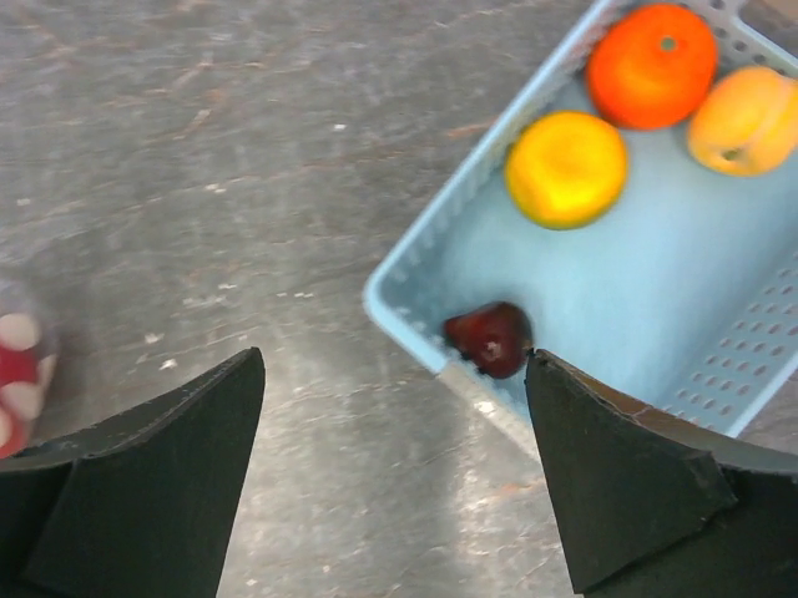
whats the distance gripper tips -> the orange fruit @ (651, 66)
Answer in cm. Answer: 27.0 centimeters
lateral offset of the dark maroon fruit @ (490, 339) from the gripper fingers? Answer in cm. Answer: right 6.1 centimeters
Which way is the yellow fruit @ (565, 168) from the gripper, left or right? Answer: right
Is the peach-coloured fruit @ (746, 118) left or right of the gripper, and by how much? Answer in cm. Answer: right 21.3 centimeters
what's the forward distance to the peach-coloured fruit @ (746, 118) from the fingertips along the tool axis
Answer in cm. Answer: 18.7 centimeters
What depth does the camera see the dark maroon fruit @ (490, 339) at? Answer in cm. Answer: 31.0 centimeters
